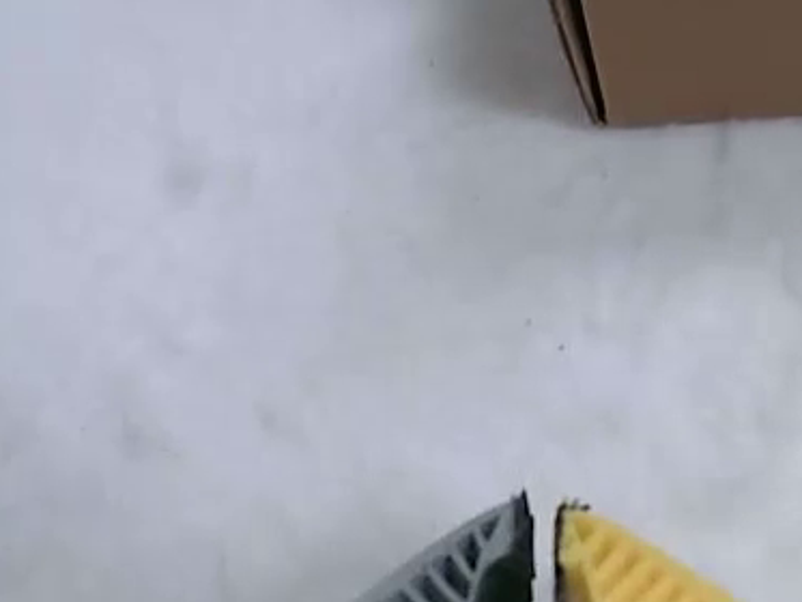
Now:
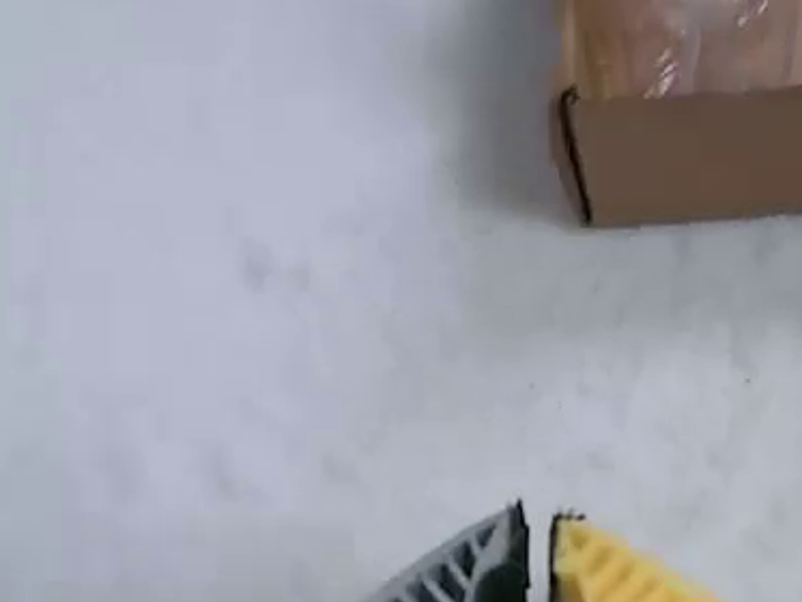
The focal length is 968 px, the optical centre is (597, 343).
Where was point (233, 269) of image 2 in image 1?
[148, 175]
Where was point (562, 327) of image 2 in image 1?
[564, 251]
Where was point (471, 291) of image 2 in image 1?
[449, 204]
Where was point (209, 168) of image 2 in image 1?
[126, 52]
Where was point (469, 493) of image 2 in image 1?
[438, 462]
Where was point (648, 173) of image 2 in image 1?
[682, 40]
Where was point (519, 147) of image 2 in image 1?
[514, 26]
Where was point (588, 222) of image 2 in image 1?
[600, 119]
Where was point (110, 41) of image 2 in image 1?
out of view
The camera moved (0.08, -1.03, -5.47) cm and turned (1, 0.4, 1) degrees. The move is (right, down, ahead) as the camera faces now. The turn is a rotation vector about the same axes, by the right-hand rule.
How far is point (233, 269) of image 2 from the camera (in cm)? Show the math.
Match in image 1: (148, 175)
Lens distortion: small
Corrected for the turn = (148, 175) rotated by (-1, -0.4, -1) degrees = (138, 200)
Shift in x = 138 - 233 = -95 px
Pixels from centre = 138 - 597 = -459 px
Depth = (focal length × move right - pixels from centre × move ahead) / shift = (968 × 0.08 - (-459) × (-5.47)) / (-95) = (77.44 - 2510.73) / (-95) = -2433.29 / (-95) = 25.6 cm
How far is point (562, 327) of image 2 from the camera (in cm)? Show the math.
Match in image 1: (564, 251)
Lens distortion: small
Corrected for the turn = (564, 251) rotated by (-1, -0.4, -1) degrees = (556, 269)
Shift in y = 269 - 327 = -58 px
Pixels from centre = 269 - 343 = -74 px
Depth = (focal length × move down - pixels from centre × move ahead) / shift = (968 × (-1.03) - (-74) × (-5.47)) / (-58) = (-997.04 - 404.78) / (-58) = -1401.82 / (-58) = 24.2 cm
